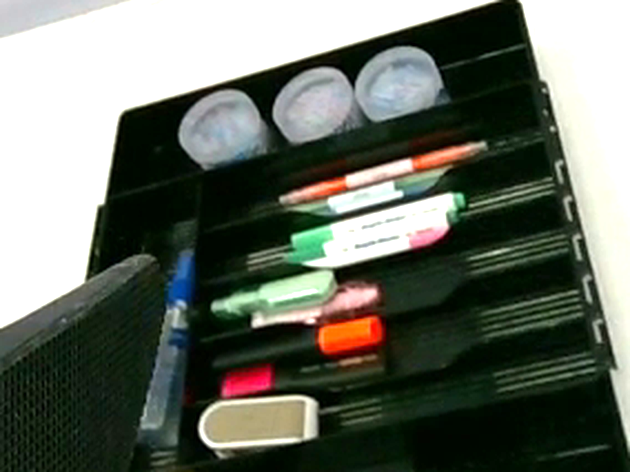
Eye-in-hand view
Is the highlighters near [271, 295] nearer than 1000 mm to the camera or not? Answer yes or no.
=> yes
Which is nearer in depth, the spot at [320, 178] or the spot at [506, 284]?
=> the spot at [506, 284]
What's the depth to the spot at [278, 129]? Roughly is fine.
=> 657 mm
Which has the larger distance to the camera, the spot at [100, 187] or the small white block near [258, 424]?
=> the spot at [100, 187]
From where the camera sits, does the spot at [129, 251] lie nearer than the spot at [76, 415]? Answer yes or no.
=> no
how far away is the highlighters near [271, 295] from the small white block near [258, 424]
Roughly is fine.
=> 87 mm
